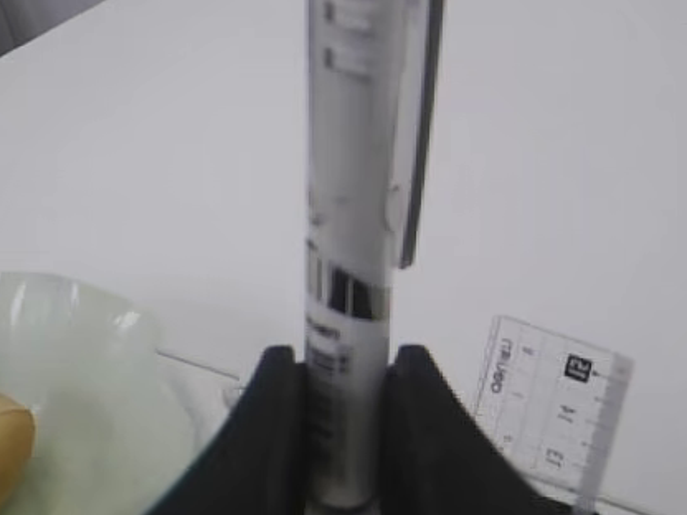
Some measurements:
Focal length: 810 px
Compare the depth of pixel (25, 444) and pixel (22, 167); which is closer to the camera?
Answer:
Pixel (25, 444).
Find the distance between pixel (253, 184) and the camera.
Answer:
Approximately 51.3 centimeters.
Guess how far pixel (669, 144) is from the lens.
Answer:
Approximately 48.7 centimeters.
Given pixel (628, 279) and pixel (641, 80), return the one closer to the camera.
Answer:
Pixel (628, 279).
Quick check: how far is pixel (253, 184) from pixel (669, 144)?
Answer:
Approximately 25.7 centimeters.
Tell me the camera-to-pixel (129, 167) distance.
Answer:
Approximately 55.2 centimeters.
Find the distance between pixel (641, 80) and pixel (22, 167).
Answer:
Approximately 43.7 centimeters.
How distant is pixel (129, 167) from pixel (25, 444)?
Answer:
Approximately 27.0 centimeters.
